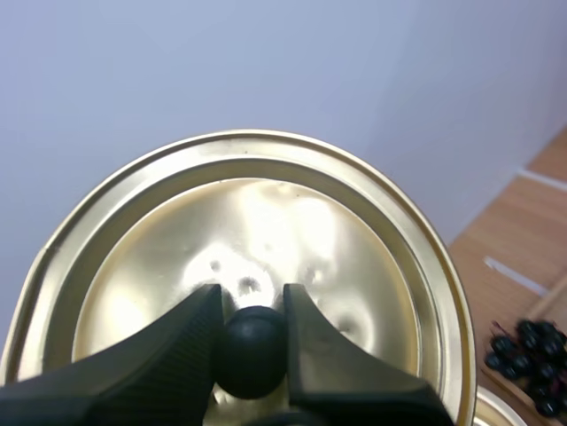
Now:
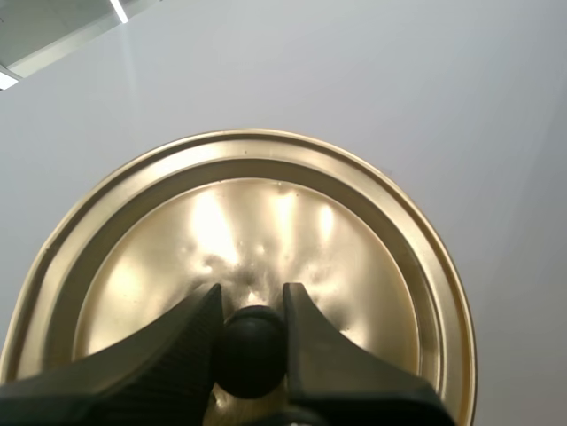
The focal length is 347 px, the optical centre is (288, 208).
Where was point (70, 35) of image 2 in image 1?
out of view
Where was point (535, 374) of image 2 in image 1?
[437, 206]
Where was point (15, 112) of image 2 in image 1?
out of view
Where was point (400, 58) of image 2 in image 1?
out of view
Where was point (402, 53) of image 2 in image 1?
out of view
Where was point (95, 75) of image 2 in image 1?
out of view
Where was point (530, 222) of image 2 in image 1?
[453, 22]
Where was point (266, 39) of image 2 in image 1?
out of view
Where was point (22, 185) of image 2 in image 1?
out of view
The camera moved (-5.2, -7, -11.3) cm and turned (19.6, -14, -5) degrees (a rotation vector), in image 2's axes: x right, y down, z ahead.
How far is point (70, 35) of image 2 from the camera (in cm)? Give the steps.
In image 1: out of view, so can't triangulate
Depth by eye ≈ 51.6 cm
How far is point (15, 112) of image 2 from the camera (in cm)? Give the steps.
In image 1: out of view, so can't triangulate
Depth by eye ≈ 39.0 cm
